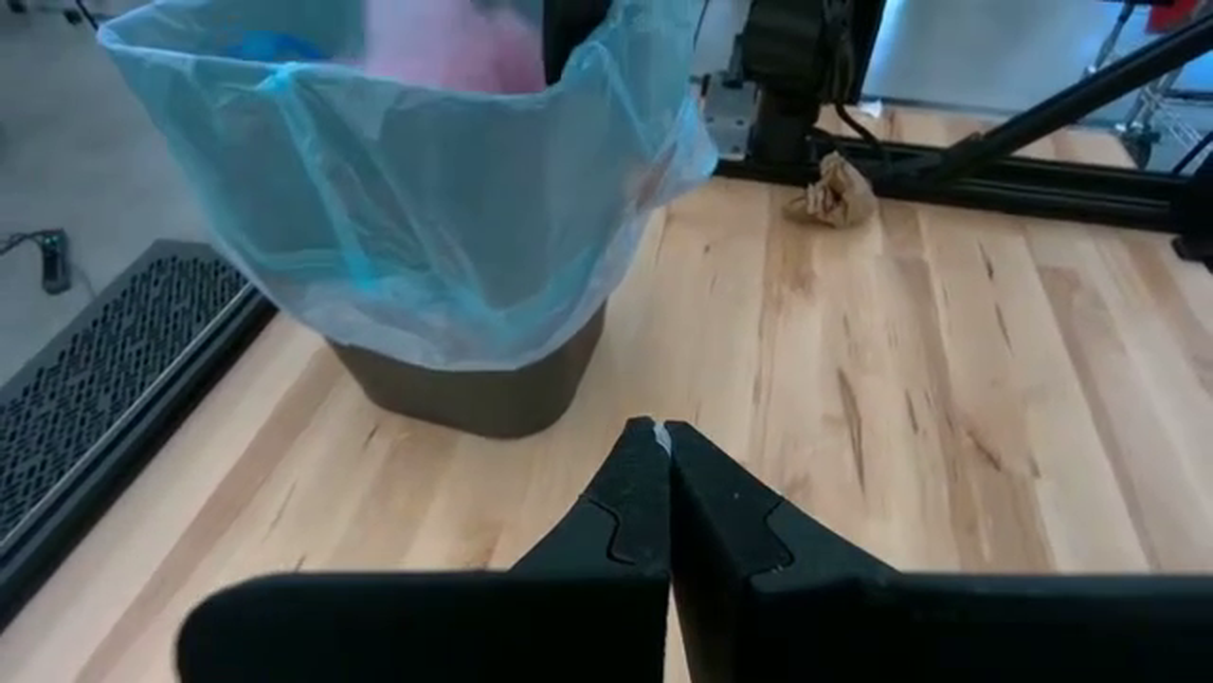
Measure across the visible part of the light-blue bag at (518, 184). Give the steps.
True size ≈ 22.8 cm
Edge pixels: (194, 184), (694, 184)
Size in the image = 694 - 194 = 500 px
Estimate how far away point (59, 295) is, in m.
1.699
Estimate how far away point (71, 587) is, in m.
0.323
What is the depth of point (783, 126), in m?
0.573
